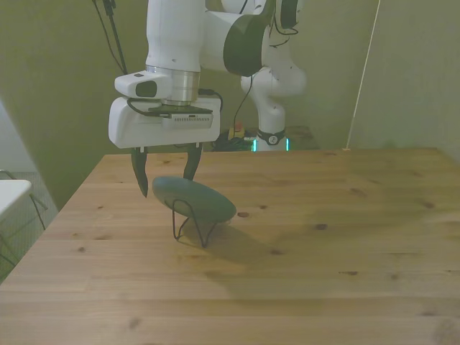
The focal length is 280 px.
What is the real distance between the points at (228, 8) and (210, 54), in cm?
23.9
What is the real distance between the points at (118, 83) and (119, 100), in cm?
2.4
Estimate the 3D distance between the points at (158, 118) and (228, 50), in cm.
15.9
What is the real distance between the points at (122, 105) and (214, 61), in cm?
17.6
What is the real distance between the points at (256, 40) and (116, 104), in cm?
23.9
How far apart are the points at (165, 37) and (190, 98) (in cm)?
9.4
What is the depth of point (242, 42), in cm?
44.3
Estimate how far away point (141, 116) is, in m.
0.441
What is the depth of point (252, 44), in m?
0.447
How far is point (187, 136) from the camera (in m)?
0.504
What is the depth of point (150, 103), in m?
0.429
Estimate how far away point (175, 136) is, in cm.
48.8
